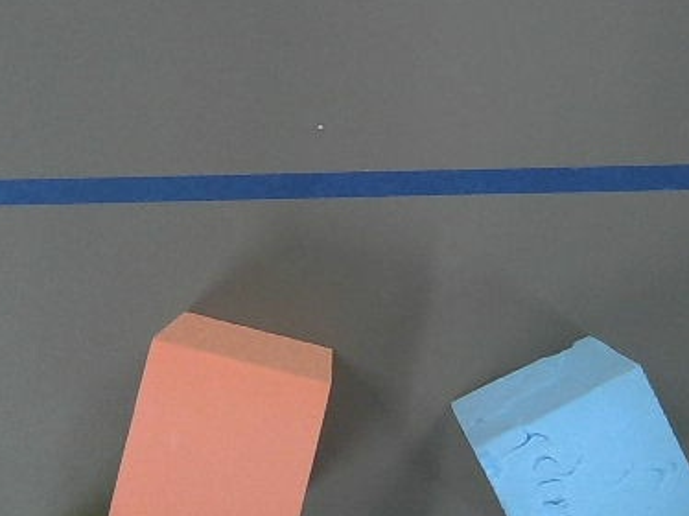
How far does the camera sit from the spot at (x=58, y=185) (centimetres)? 33.2 cm
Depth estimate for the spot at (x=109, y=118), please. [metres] 0.329 m
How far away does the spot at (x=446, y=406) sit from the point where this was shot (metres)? 0.342 m
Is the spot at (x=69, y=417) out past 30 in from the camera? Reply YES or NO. NO
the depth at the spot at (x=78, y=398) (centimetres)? 33.9 cm
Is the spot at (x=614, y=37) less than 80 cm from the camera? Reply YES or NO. YES
